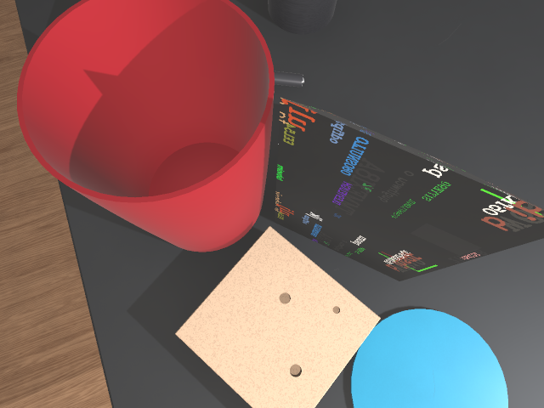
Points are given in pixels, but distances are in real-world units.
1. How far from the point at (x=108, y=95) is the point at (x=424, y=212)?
17.4 cm.
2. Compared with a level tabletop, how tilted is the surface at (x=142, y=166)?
86°.
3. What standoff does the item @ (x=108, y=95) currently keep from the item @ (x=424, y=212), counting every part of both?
0.6 cm.
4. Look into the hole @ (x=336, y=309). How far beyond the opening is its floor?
0.4 cm.
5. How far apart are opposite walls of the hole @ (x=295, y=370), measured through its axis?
0.7 cm.
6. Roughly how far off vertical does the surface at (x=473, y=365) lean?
90°.
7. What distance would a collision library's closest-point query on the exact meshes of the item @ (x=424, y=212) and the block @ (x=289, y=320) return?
1.0 cm.
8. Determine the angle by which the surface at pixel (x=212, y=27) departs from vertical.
1°.
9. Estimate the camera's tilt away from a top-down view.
17°.
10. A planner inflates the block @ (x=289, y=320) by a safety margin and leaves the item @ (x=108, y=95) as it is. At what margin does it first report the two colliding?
1.2 cm.
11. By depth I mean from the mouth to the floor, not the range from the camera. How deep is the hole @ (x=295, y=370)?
1.0 cm.
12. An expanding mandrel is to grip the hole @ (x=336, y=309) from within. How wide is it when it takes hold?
0.5 cm.
